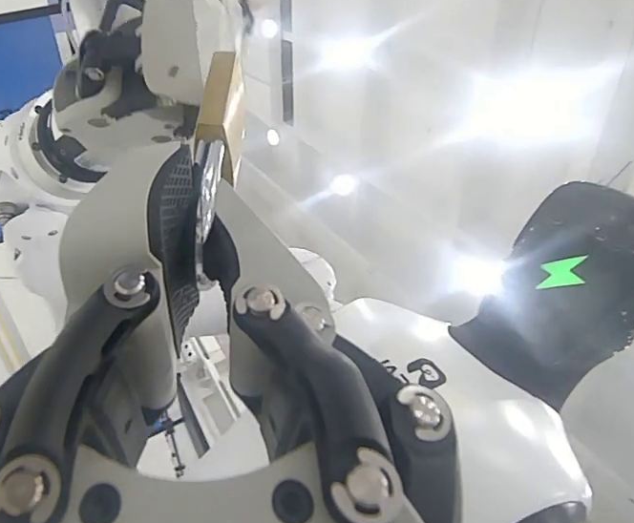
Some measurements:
What's the distance to the spot at pixel (498, 23) from the camera position?
a. 4.6m b. 2.8m
-> a. 4.6m
Say how far the spot at pixel (527, 236) is from the spot at pixel (498, 23).
a. 4.9m b. 17.4m c. 7.4m d. 11.4m
-> a. 4.9m
Seen from the camera, which is farther off, the spot at pixel (417, 354) or the spot at pixel (2, 318)?
a. the spot at pixel (2, 318) b. the spot at pixel (417, 354)
-> a. the spot at pixel (2, 318)
Which object, the spot at pixel (22, 3) or the spot at pixel (607, 353), has more distance to the camera?
a. the spot at pixel (22, 3) b. the spot at pixel (607, 353)
-> a. the spot at pixel (22, 3)
